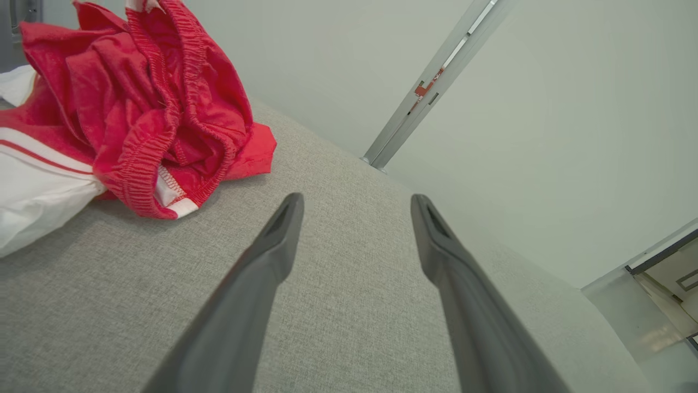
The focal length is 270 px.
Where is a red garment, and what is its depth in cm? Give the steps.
Location: (137, 107)
Edge pixels: (96, 175), (195, 19)
Apparent size = √((195 − 96)² + (175 − 19)²) = 185 px
Physical size ≈ 12.8 cm
Distance = focal length × physical size ÷ apparent size = 270 × 12.8 ÷ 185 = 18.7 cm
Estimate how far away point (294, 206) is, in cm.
9.8
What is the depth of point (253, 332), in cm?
6.5
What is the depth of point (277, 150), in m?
0.341
